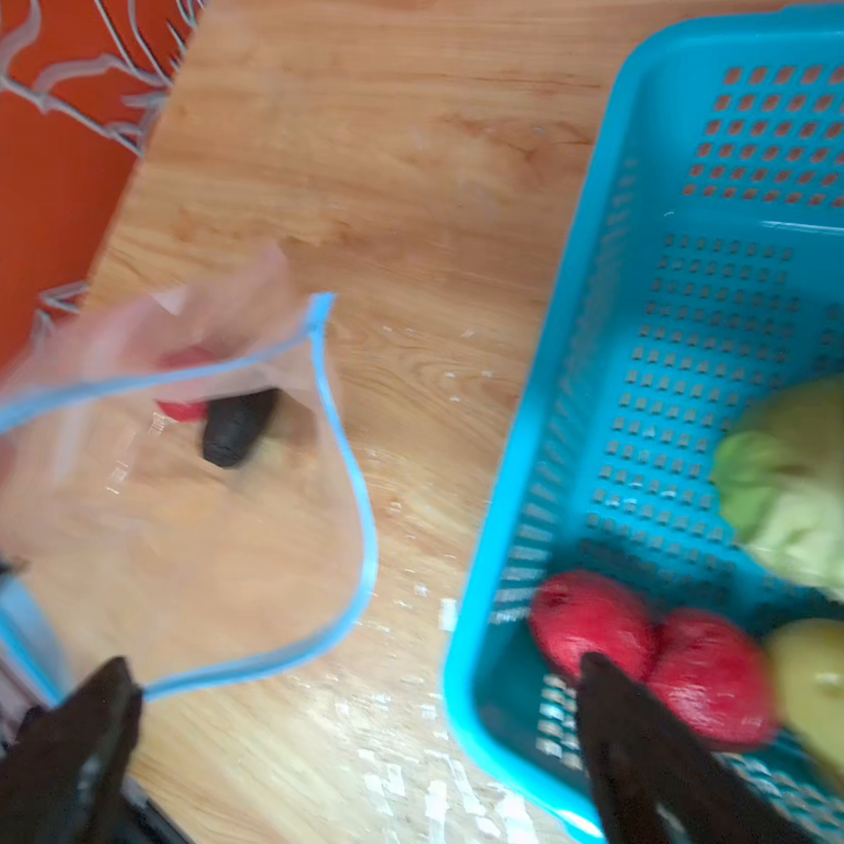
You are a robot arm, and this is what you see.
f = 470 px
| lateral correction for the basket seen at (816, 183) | right |
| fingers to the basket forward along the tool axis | 22.9 cm |
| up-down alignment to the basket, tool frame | up 7.3 cm |
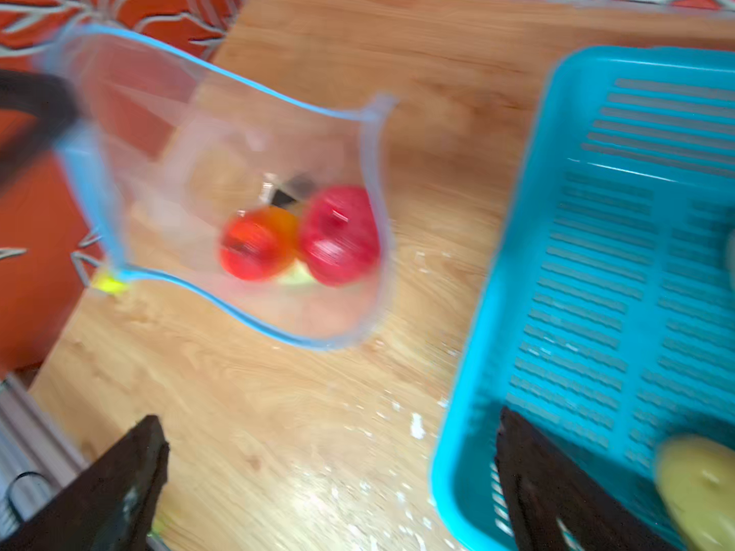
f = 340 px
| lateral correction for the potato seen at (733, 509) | right |
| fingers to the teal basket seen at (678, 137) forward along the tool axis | 23.1 cm |
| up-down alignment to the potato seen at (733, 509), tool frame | down 15.6 cm |
